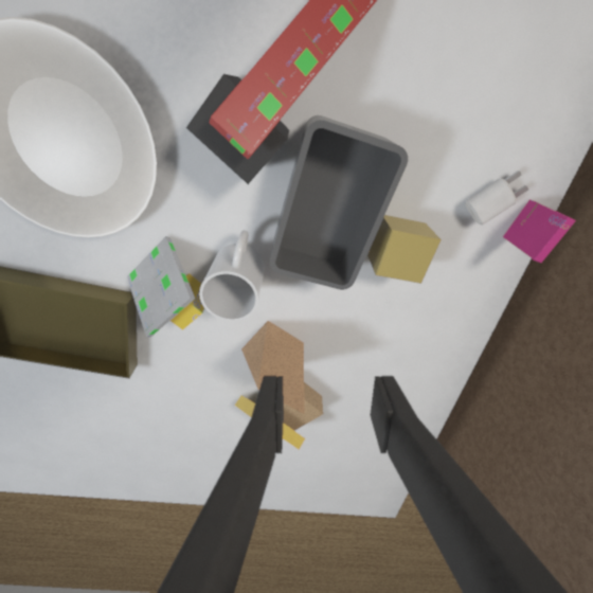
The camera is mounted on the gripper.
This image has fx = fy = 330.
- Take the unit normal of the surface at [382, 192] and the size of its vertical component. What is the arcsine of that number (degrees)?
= 1
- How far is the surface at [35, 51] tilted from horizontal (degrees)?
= 27
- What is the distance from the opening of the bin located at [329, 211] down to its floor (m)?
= 0.064
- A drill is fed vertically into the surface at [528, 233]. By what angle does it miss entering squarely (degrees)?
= 90
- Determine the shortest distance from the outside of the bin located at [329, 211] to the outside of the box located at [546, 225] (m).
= 0.186
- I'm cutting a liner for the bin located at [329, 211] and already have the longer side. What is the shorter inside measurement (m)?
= 0.093
